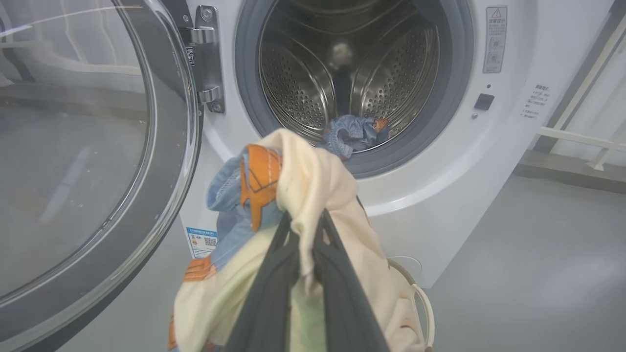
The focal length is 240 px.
**Question:** The surface at (467, 225) is how far from the camera?
**Answer:** about 18.1 in

**Question:** When you look at this picture and think about how far things are from the camera, which would you say is nearer, the surface at (442, 77) or the surface at (396, 256)?
**Answer:** the surface at (442, 77)

**Question:** Given the surface at (201, 18) and the surface at (135, 300), return the one closer to the camera.
**Answer:** the surface at (201, 18)

**Question:** Along the viewing direction, how far away is the surface at (434, 136)?
**Answer:** about 15.1 in

**Question:** how far the surface at (467, 225) from the surface at (500, 242)
**Answer:** about 19.4 in

**Question:** From the camera, how far is the surface at (500, 242)?
**Answer:** about 31.6 in

